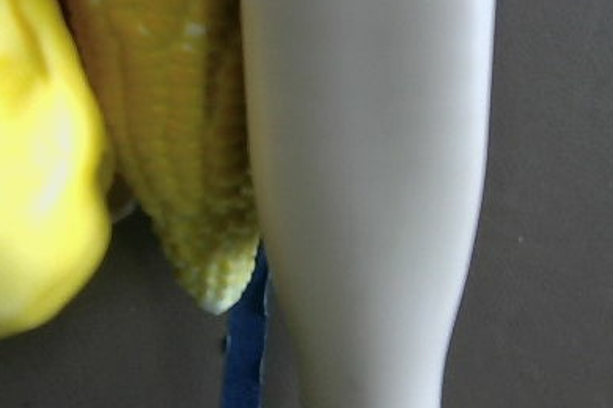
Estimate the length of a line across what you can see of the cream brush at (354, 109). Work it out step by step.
Real span ≈ 3.5 cm
Edges: (249, 109), (489, 109)
Apparent span = 489 - 249 = 240 px
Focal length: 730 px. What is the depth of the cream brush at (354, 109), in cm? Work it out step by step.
Distance = focal length * real span / apparent span = 730 * 3.5 / 240 = 10.6 cm
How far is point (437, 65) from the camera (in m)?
0.10
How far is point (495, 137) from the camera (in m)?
0.18
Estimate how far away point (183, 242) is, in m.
0.13
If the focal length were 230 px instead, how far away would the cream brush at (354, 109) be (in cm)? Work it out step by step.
Distance = focal length * real span / apparent span = 230 * 3.5 / 240 = 3.4 cm
